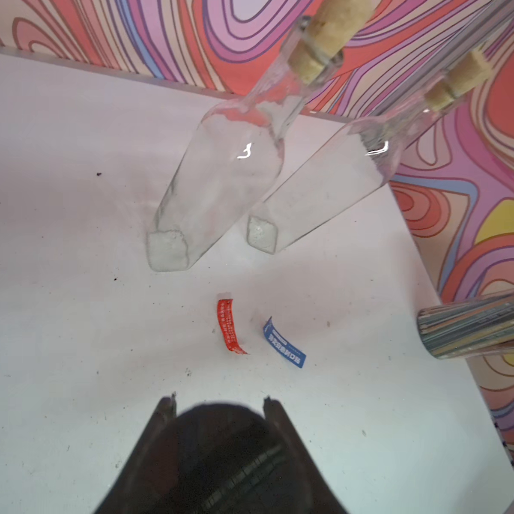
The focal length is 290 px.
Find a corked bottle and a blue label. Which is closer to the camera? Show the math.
Corked bottle: pixel (229, 168), depth ≈ 19.1 cm
Blue label: pixel (283, 347), depth ≈ 37.3 cm
Compare the depths: 19.1 < 37.3
Answer: corked bottle
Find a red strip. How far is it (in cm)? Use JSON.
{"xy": [223, 307], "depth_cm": 35.5}
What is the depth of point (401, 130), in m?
0.243
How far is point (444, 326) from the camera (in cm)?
47.5
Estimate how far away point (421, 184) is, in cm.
66.0
